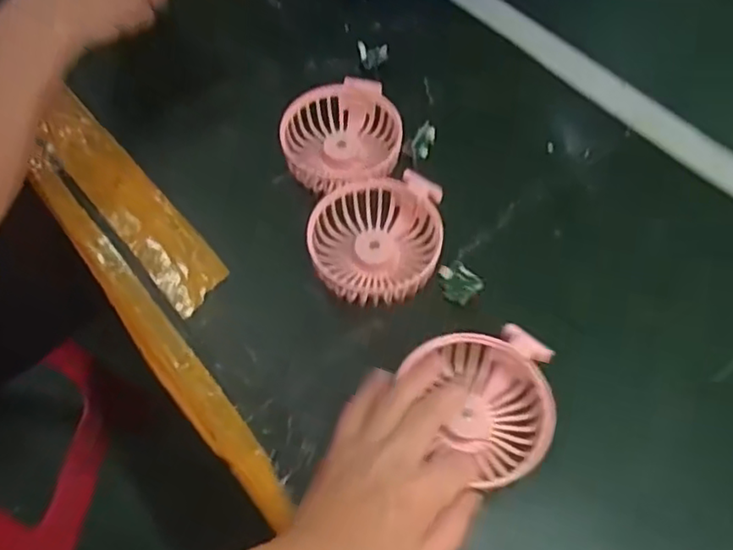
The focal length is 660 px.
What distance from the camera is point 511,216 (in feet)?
1.609

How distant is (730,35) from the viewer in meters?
0.971

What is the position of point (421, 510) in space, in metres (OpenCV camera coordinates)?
(0.027, 0.117, 0.328)

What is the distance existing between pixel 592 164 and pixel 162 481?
3.177ft

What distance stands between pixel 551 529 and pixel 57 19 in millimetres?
457

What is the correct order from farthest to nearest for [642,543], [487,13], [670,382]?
[487,13] → [670,382] → [642,543]

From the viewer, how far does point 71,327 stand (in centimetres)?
78.3

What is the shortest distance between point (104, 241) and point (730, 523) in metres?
0.434

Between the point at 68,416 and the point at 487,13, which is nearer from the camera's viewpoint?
the point at 487,13

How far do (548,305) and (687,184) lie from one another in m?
0.154

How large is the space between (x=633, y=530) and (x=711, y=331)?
0.138 m

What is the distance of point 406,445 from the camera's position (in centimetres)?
35.0

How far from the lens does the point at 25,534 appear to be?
88.0cm

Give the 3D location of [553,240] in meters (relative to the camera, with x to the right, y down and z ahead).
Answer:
(0.135, -0.025, 0.476)

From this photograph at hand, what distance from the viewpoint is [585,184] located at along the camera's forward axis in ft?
1.641

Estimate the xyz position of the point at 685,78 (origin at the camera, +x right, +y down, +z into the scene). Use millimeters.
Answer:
(492, -304, 1022)

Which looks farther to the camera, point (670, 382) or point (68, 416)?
point (68, 416)

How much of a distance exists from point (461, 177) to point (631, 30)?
725mm

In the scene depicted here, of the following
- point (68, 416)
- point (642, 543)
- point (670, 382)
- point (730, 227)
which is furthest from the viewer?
point (68, 416)

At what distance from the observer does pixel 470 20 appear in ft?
1.920

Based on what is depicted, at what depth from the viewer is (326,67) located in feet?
1.872

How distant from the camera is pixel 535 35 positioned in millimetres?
586

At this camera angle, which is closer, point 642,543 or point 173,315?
point 642,543
